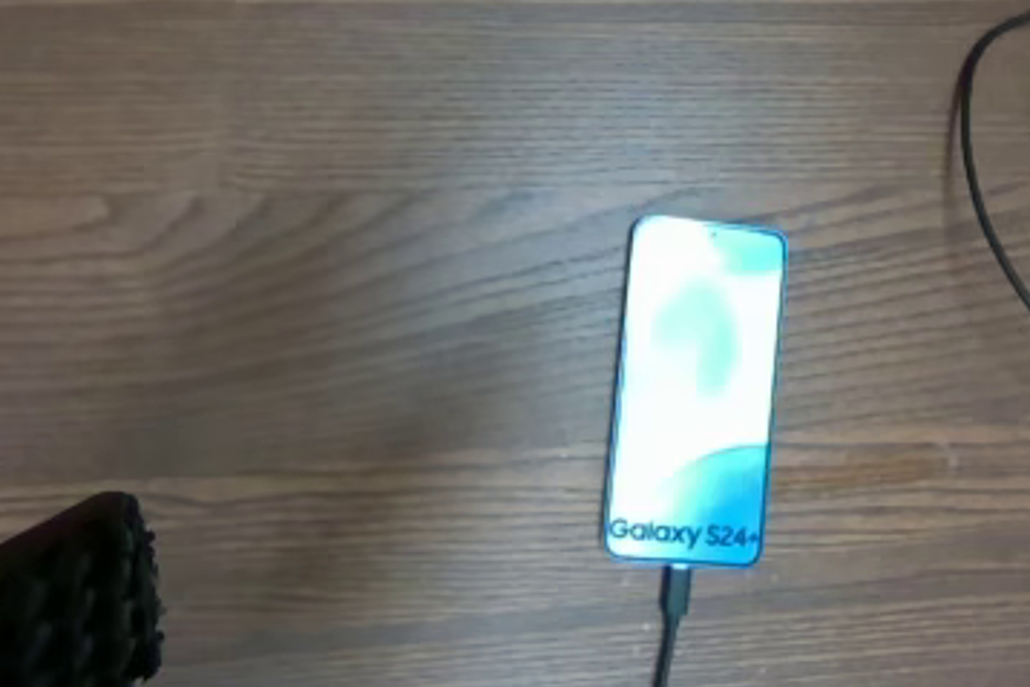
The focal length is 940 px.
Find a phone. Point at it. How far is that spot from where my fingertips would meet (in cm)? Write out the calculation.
Where the fingertips would meet: pixel (597, 545), depth ≈ 9.5 cm
Phone: pixel (703, 297), depth ≈ 44.4 cm
Ahead = object depth − fingertip depth = 44.4 − 9.5 = 34.9 cm
Right of the fingertips ≈ 4.7 cm
Down from the fingertips ≈ 0.6 cm
Total distance = √(ahead² + right² + down²) = √(34.9² + 4.7² + 0.6²) = 35.2 cm
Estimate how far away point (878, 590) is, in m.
0.453
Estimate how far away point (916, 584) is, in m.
0.456
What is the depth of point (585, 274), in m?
0.445
